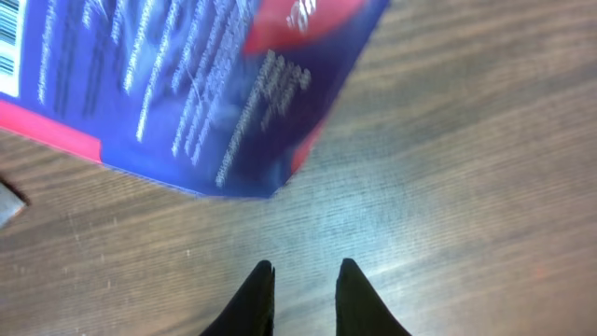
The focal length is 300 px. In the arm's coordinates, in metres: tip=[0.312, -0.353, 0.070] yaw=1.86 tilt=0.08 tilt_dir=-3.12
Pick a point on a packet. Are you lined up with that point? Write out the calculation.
Packet: at (179, 89)
Where the gripper would land: (295, 179)
Offset right in the picture ≈ -0.036 m
Offset up in the picture ≈ 0.055 m
Picture right, in the arm's axes = (cos(yaw), sin(yaw)) = (cos(1.86), sin(1.86)) = (-0.285, 0.958)
Picture up, in the arm's axes = (-sin(yaw), cos(yaw)) = (-0.958, -0.285)
Move = offset right * picture right + offset up * picture up = -0.036 * (-0.285, 0.958) + 0.055 * (-0.958, -0.285) = (-0.042, -0.050) m
New position = tip + move = (0.312, -0.353) + (-0.042, -0.050) = (0.270, -0.403) m
Distance to move = sqrt((-0.042)^2 + (-0.050)^2) = 0.065 m
Lined up (within 0.02 m)? 0.065 >= 0.02, so no
